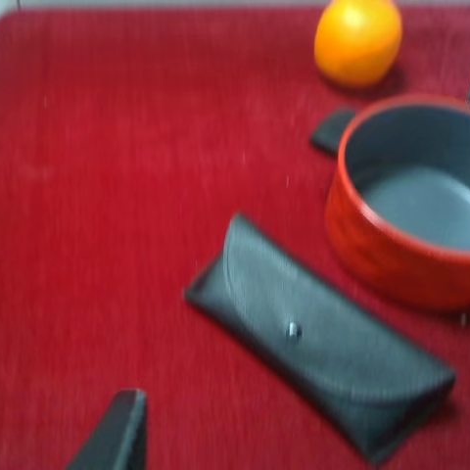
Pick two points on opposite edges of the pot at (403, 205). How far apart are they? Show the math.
Actual size ≈ 14.6 cm
Opposite edges: (396, 97), (396, 298)
Size in pixels = 298 - 97 = 201 px
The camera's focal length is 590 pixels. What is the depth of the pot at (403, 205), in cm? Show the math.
Depth = focal length · actual size / size in pixels = 590 · 14.6 / 201 = 42.9 cm
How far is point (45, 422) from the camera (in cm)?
35.4
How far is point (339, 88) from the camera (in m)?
0.548
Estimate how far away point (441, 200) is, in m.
0.461
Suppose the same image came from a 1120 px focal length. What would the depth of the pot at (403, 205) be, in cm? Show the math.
Depth = focal length · actual size / size in pixels = 1120 · 14.6 / 201 = 81.4 cm
